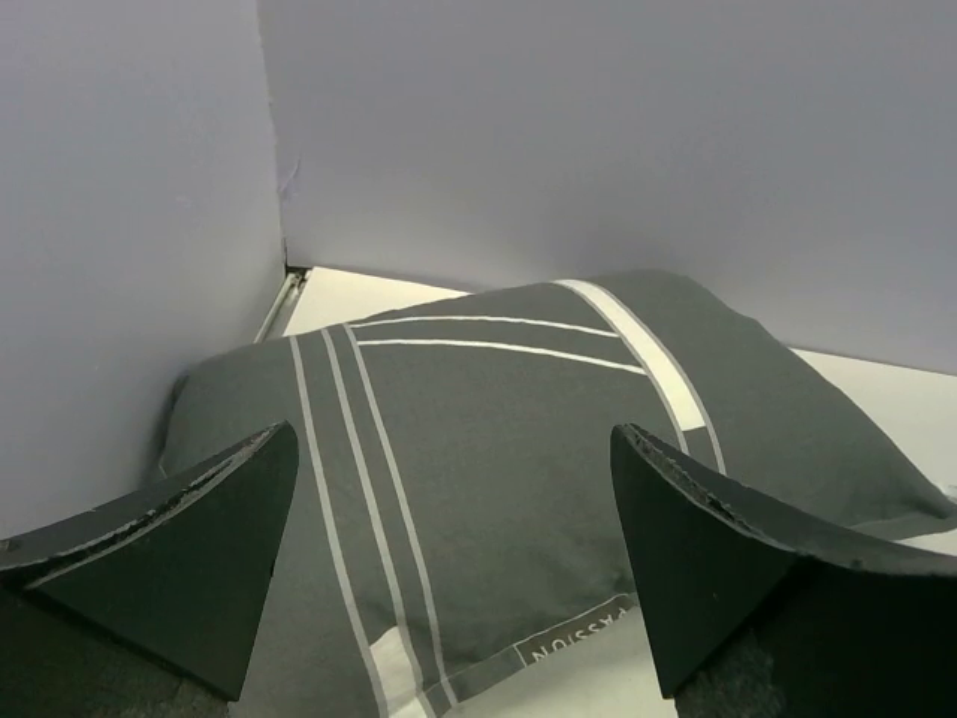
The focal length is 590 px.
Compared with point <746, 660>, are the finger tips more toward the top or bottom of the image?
top
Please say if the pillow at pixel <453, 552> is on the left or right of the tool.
left
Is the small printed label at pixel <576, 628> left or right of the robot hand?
right
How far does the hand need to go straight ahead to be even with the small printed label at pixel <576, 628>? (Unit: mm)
51
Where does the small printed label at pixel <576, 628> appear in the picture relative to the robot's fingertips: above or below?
below
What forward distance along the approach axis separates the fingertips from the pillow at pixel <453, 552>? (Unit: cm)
7.6
